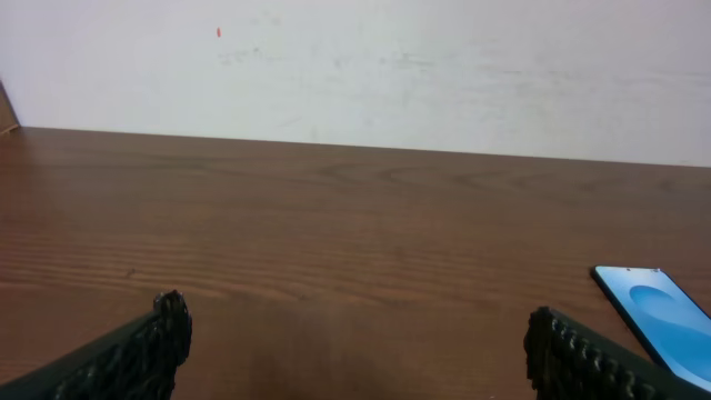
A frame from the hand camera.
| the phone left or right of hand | right |
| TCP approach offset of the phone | 164 mm |
